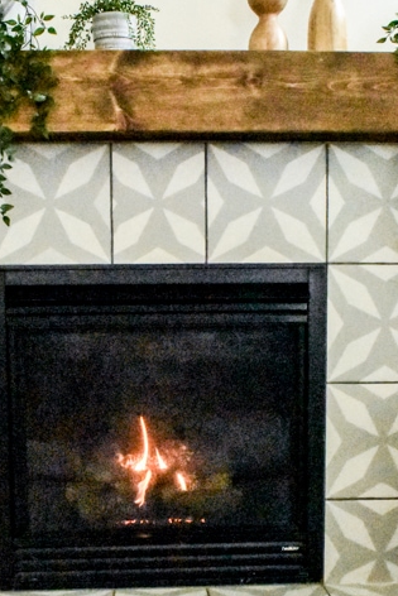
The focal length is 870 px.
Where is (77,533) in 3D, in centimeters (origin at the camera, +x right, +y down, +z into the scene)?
(-29, 56, 204)

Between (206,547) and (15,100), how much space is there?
3.62ft

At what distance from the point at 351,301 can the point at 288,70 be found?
54cm

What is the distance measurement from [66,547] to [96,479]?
177 mm

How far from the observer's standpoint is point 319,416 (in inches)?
81.3

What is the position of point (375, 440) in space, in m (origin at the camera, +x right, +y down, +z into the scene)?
(0.42, 0.34, 2.07)

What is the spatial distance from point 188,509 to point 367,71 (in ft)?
3.52

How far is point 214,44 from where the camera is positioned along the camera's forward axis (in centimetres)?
212

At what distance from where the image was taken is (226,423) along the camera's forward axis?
2093mm

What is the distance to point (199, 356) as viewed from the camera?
2076 mm

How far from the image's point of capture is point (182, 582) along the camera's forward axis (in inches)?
79.6

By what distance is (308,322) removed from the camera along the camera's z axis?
2062 mm

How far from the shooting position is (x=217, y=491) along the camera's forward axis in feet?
6.87

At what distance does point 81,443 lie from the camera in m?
2.06

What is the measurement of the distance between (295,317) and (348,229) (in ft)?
0.78

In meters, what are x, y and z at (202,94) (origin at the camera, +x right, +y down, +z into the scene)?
(0.01, -0.43, 1.90)

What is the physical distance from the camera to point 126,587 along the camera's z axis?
2014 mm

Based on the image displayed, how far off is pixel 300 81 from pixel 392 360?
67 centimetres
